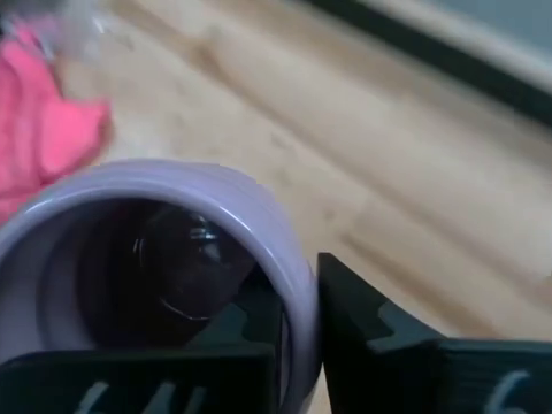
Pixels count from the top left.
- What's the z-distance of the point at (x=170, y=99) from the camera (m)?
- I'd say 0.343 m.
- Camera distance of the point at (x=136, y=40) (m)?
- Around 0.369 m.
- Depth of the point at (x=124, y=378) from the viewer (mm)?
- Roughly 35 mm.
